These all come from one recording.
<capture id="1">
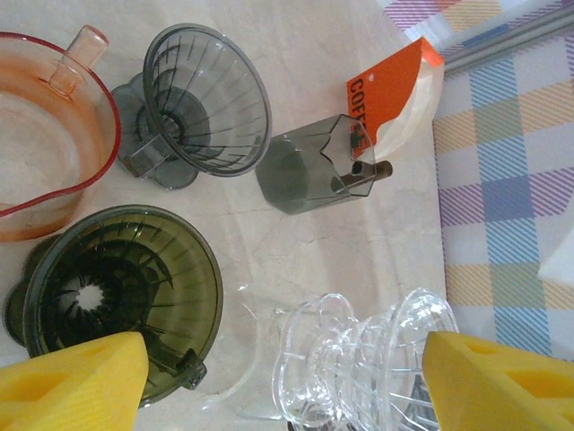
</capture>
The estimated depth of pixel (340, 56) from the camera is 53.4 centimeters.
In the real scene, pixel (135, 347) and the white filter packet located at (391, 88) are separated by 46.9 centimeters, point to point.
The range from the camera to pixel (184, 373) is 20.1 centimeters.
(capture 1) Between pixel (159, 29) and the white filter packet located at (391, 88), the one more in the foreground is pixel (159, 29).
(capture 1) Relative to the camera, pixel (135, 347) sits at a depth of 8.6 centimeters.
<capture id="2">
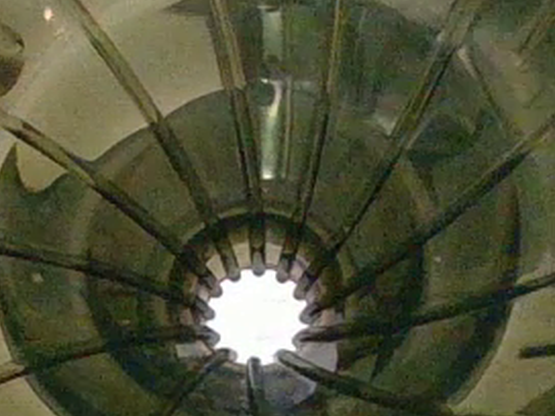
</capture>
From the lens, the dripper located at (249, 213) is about 16.6 centimeters away.
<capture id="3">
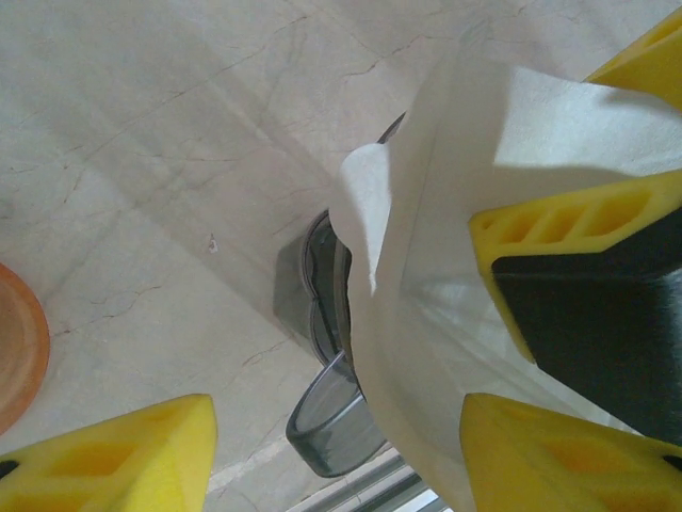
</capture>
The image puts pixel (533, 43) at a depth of 32.1 centimeters.
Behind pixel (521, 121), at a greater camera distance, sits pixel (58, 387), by 11.8 centimeters.
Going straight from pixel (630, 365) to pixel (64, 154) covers 26.4 centimeters.
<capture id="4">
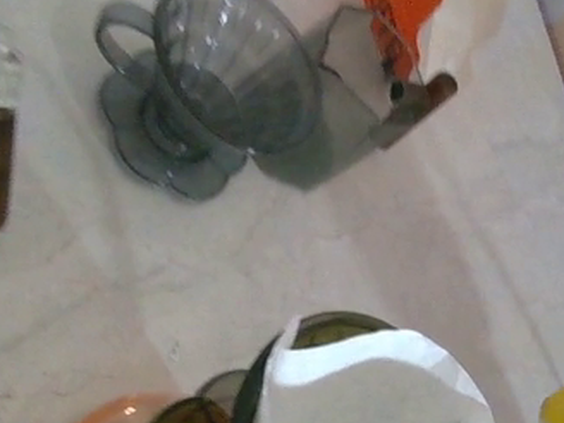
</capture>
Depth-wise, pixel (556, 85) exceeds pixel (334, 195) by 31.6 centimeters.
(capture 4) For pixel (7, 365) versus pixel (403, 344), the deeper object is pixel (7, 365).
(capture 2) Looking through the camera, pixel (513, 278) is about 12.2 centimeters away.
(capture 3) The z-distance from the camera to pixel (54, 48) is 22.9 centimeters.
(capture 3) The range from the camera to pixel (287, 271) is 25.8 centimeters.
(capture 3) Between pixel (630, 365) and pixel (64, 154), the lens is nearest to pixel (630, 365).
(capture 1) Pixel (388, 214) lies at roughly 58.6 centimeters from the camera.
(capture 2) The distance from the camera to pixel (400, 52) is 13.4 centimeters.
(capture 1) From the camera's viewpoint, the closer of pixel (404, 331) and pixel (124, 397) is pixel (124, 397).
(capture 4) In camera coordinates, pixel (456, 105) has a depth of 64.5 centimeters.
